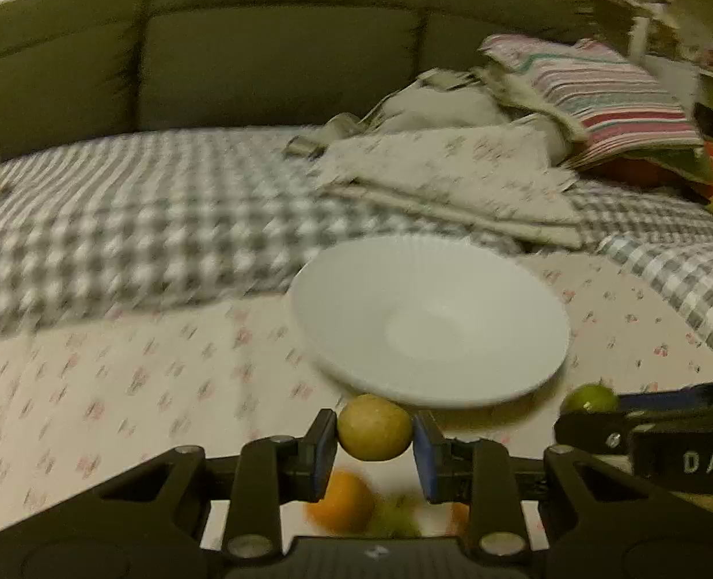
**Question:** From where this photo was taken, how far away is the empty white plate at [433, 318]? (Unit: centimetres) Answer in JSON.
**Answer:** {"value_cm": 35.8}

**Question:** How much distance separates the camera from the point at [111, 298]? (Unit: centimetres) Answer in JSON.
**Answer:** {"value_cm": 33.3}

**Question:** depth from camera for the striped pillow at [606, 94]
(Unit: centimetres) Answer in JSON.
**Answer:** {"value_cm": 55.6}

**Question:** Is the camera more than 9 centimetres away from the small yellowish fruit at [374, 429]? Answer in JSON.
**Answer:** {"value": true}

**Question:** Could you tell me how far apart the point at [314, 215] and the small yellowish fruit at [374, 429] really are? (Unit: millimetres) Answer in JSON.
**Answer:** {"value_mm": 301}

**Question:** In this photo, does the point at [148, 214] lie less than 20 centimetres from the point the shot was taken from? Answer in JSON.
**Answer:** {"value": false}

